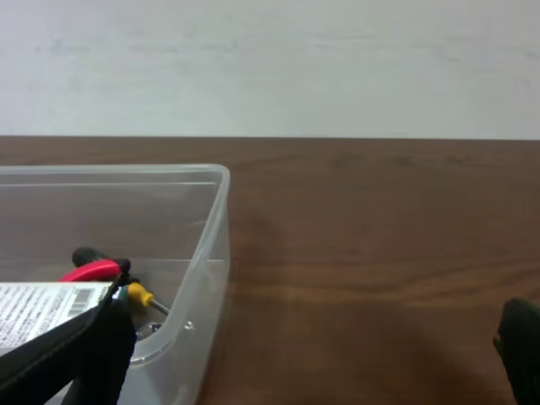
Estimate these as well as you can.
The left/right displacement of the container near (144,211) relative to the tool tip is 15 cm to the left.
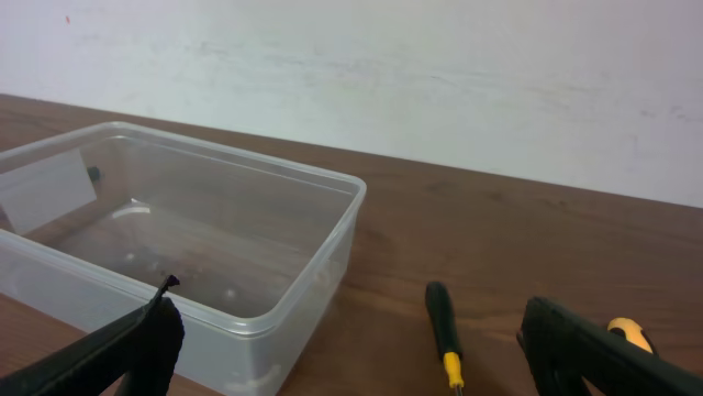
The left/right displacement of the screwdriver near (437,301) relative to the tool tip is 8 cm to the right.
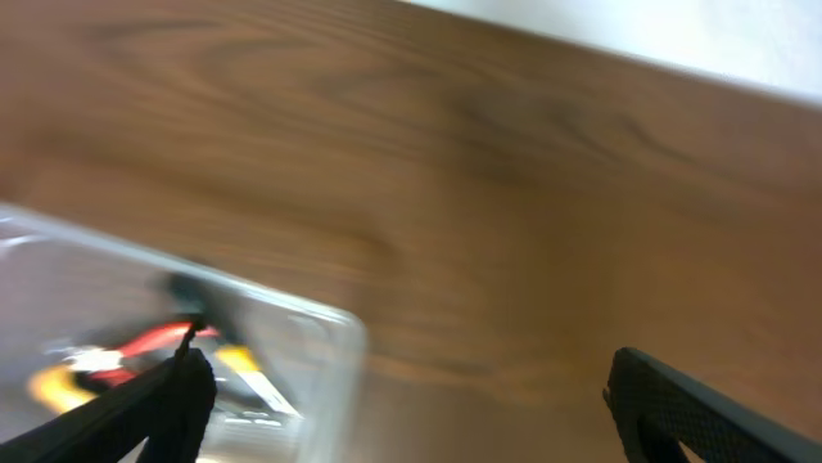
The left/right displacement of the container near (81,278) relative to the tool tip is 26 cm to the left.
